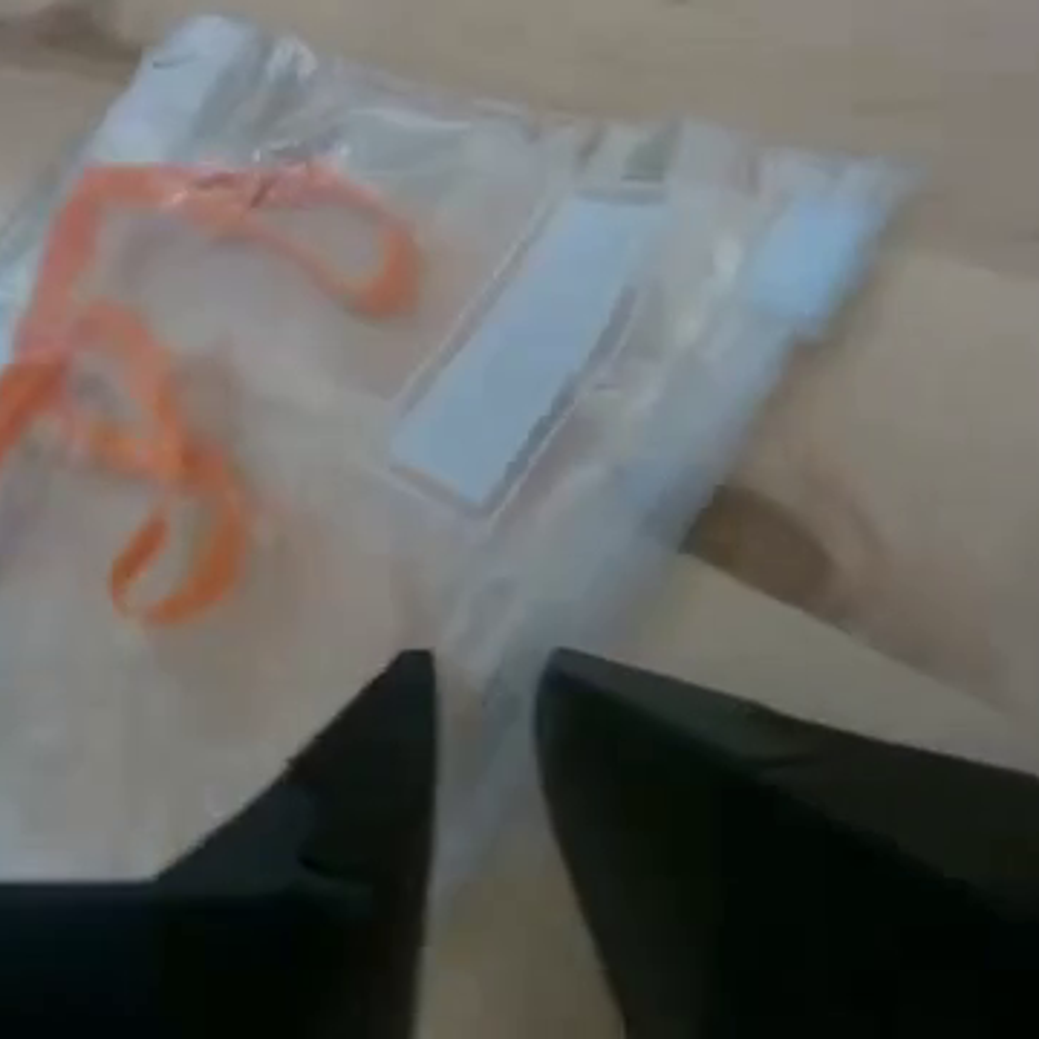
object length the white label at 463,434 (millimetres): 48
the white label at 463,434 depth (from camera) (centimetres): 13
